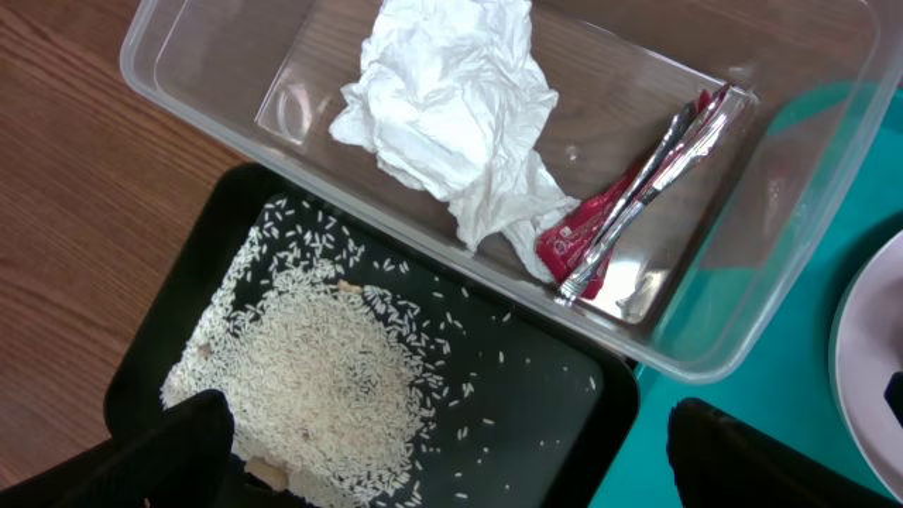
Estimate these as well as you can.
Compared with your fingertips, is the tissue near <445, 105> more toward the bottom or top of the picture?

top

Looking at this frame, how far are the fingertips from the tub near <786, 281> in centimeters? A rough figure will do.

16

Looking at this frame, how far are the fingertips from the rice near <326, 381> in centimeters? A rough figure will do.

22

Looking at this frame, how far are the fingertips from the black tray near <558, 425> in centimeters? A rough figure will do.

21

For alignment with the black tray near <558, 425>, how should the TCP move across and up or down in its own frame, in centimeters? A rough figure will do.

right by 6 / down by 14

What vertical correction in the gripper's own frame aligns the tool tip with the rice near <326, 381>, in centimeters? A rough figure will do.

down by 13

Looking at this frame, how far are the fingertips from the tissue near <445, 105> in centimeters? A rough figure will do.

21

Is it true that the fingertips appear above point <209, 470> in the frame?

yes

